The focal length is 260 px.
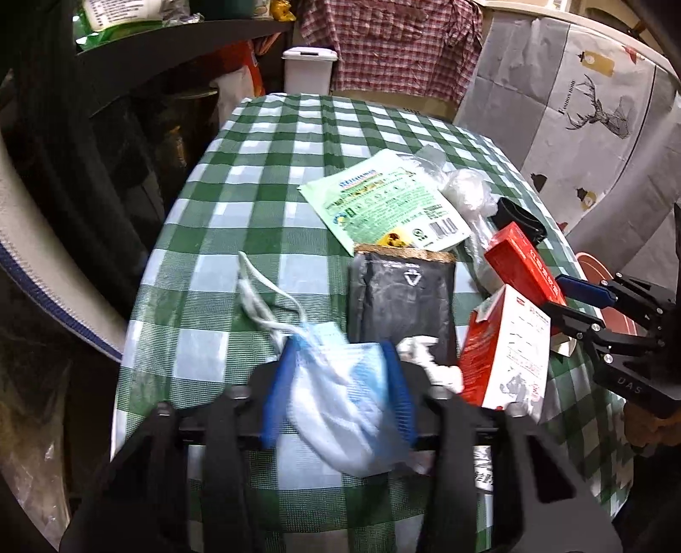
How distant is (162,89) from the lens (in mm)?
307

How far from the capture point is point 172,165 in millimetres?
399

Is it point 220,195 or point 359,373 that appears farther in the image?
point 220,195

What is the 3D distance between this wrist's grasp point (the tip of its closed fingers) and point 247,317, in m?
0.059

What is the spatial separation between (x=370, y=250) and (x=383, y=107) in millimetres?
378

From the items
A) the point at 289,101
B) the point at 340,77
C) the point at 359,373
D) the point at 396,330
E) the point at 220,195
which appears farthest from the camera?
the point at 340,77

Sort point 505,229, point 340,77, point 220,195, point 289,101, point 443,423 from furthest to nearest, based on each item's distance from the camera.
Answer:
point 340,77 > point 289,101 > point 220,195 > point 505,229 > point 443,423

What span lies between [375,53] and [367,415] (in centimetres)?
124.1

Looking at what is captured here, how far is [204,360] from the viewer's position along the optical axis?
0.128 meters

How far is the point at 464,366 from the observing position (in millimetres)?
137

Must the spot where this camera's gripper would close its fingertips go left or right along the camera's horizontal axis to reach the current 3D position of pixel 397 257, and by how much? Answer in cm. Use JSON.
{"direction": "right", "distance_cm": 3.6}

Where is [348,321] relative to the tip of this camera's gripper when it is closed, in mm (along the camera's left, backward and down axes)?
(-5, -19, -9)

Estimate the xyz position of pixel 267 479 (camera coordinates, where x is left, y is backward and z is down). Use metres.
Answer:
(0.037, -0.098, 0.101)

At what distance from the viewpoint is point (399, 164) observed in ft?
0.740

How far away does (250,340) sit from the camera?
140mm

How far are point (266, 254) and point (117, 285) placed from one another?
0.378 ft

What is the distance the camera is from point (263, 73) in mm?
764

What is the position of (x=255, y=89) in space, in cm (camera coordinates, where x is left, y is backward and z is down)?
(26.0, -61.3, -56.8)

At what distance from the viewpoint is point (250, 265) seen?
0.555ft

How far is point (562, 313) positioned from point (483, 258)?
0.256 feet

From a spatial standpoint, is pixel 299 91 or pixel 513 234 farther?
pixel 299 91

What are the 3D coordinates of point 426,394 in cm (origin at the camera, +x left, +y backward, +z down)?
(-2.9, -7.8, 4.0)

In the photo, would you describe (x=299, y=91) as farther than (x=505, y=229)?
Yes

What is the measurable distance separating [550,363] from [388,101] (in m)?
1.293

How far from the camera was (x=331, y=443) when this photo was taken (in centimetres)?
10.5

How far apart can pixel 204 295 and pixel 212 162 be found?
16.0cm

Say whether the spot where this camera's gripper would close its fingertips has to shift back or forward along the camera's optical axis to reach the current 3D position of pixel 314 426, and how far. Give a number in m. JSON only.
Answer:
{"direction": "back", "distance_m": 0.023}
